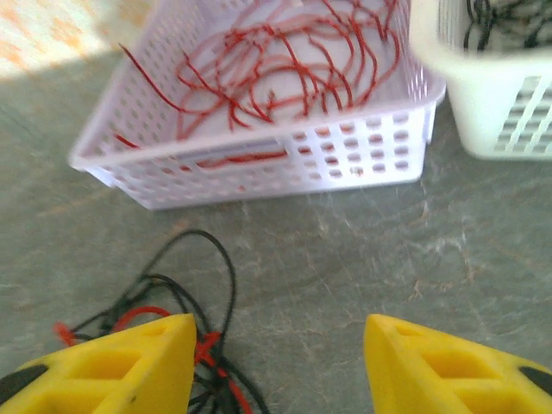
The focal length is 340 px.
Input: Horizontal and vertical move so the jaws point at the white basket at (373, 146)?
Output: 5.7 cm to the right, then 1.4 cm up
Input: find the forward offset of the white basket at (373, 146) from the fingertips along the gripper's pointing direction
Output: 13.2 cm
